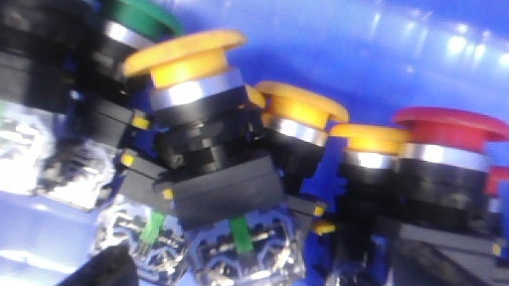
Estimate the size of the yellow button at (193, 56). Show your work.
True size: about 3.6 cm
Opposite edges: (125, 75), (244, 43)
Size in the image = sqrt((244 - 125)^2 + (75 - 43)^2) = 123 px
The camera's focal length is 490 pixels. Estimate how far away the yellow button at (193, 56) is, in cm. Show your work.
Distance = focal length * true size / size in the image = 490 * 3.6 / 123 = 14.3 cm
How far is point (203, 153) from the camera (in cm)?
14.7
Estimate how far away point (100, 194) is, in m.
0.176
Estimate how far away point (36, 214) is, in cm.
19.7
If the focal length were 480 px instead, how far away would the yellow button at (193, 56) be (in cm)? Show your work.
Distance = focal length * true size / size in the image = 480 * 3.6 / 123 = 14.0 cm
